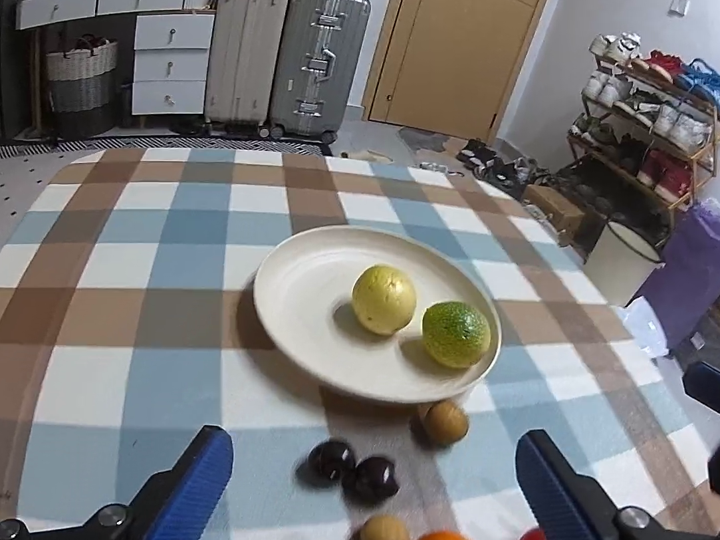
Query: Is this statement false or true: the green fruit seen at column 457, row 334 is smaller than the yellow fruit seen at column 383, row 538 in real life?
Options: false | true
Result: false
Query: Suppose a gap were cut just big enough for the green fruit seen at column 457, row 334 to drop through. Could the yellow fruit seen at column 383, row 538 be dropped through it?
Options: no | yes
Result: yes
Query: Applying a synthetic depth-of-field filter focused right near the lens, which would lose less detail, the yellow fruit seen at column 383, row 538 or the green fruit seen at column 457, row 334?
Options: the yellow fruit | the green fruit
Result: the yellow fruit
